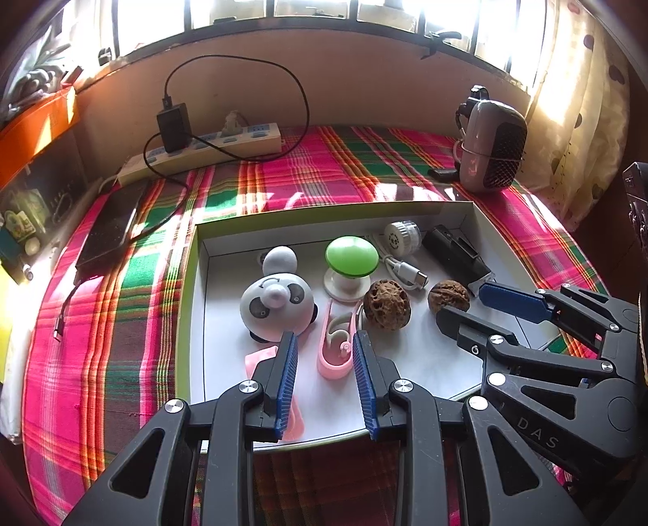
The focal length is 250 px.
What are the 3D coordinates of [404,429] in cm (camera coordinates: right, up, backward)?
(2.5, -4.8, -6.4)

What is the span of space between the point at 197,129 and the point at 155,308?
1.156 ft

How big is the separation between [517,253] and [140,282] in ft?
1.216

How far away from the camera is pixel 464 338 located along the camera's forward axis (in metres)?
0.113

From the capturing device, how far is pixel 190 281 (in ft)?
0.457

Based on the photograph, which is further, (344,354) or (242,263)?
(242,263)

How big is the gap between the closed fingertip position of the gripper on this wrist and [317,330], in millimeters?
23

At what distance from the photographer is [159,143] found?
33.0cm

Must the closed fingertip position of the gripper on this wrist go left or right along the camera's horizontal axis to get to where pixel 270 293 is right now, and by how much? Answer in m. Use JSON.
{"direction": "left", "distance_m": 0.030}

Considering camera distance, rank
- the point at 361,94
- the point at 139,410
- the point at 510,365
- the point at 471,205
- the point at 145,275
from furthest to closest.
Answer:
the point at 361,94 > the point at 471,205 > the point at 145,275 > the point at 139,410 > the point at 510,365

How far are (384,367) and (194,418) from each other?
0.072m

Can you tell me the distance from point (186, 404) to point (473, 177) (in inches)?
13.67

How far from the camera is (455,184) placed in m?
0.293

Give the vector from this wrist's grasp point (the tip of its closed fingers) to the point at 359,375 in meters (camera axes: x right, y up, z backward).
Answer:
(0.015, -0.005, 0.037)

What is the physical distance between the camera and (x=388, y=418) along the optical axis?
2.67 inches

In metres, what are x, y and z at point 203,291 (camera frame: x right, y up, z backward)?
(-0.084, -0.012, -0.160)

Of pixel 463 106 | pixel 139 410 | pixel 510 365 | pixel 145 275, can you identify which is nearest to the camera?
pixel 510 365

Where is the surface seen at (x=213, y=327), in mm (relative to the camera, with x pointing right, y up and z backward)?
(-72, -34, -149)

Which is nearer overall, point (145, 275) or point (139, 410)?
point (139, 410)

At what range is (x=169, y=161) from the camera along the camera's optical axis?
0.269 meters

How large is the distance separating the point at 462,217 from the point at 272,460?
0.248m

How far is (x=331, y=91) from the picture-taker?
357mm

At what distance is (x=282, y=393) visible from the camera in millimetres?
77

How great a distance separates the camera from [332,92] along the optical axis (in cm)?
36.0

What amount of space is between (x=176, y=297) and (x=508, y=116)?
39.3 cm

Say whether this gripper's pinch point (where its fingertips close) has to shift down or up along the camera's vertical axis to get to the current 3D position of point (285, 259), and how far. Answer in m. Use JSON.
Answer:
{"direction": "up", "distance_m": 0.044}

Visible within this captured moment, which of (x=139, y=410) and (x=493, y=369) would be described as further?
(x=139, y=410)
